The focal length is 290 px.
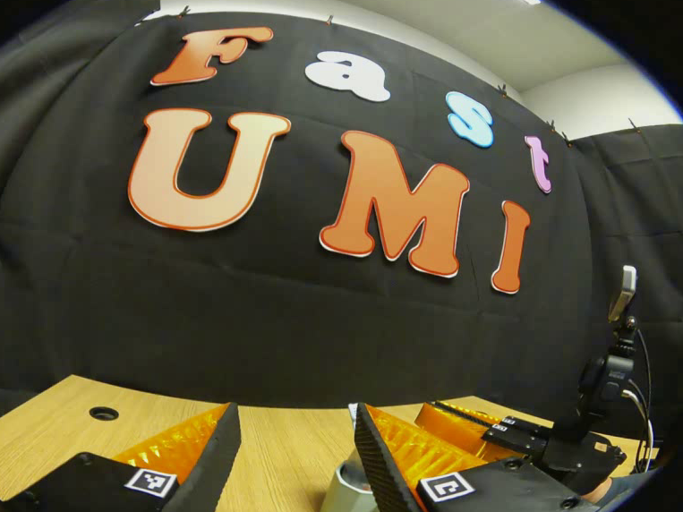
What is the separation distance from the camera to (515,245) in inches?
31.34

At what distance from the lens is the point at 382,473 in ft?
0.25

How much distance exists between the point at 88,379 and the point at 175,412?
22.2 centimetres

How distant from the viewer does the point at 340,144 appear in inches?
22.76

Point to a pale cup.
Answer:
(345, 503)

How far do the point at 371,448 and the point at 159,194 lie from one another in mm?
538

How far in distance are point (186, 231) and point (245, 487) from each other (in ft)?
1.56

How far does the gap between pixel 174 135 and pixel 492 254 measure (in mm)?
853

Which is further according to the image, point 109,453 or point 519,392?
point 519,392

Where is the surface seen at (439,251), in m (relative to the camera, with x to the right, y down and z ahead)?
(0.238, -0.018, 0.665)

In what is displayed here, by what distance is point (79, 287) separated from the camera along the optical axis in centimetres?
36.9

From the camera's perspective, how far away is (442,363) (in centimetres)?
67.5

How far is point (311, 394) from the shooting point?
1.782 ft

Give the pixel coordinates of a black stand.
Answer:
(613, 360)

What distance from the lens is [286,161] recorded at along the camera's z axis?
0.53 meters

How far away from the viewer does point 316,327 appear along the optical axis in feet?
1.80

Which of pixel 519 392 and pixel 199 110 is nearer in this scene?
pixel 199 110

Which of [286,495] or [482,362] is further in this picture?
[482,362]

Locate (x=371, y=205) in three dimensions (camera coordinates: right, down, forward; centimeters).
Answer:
(6.4, -12.2, 59.7)

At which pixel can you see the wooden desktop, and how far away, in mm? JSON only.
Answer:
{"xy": [279, 496], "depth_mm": 223}
